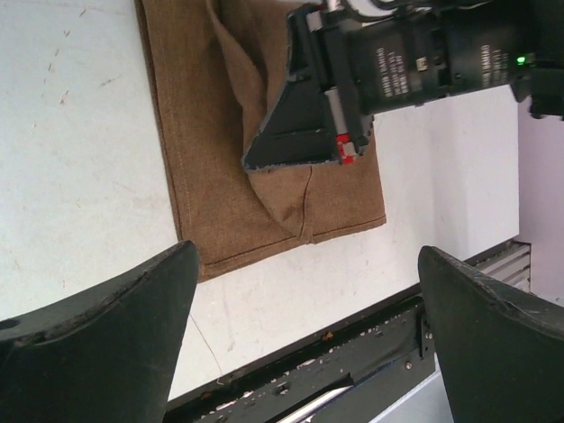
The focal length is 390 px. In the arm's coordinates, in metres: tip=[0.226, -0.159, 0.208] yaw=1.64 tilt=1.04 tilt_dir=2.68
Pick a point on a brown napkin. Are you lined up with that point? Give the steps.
Brown napkin: pixel (255, 215)
Spot straight below the gripper: (140, 224)
Gap right in the image ~ 0.105 m
Gap up in the image ~ 0.004 m
Image right, in the arm's axes = (cos(yaw), sin(yaw)) = (cos(1.64), sin(1.64)) = (-0.069, 0.998)
Image up, in the arm's axes = (-sin(yaw), cos(yaw)) = (-0.998, -0.069)
Move = gap right * image right + gap up * image up = 0.105 * (-0.069, 0.998) + 0.004 * (-0.998, -0.069) = (-0.011, 0.105) m
New position = tip + move = (0.226, -0.159) + (-0.011, 0.105) = (0.215, -0.054) m
Length of the move = sqrt((-0.011)**2 + 0.105**2) = 0.106 m
Lined up (within 0.02 m)? 0.106 >= 0.02, so no
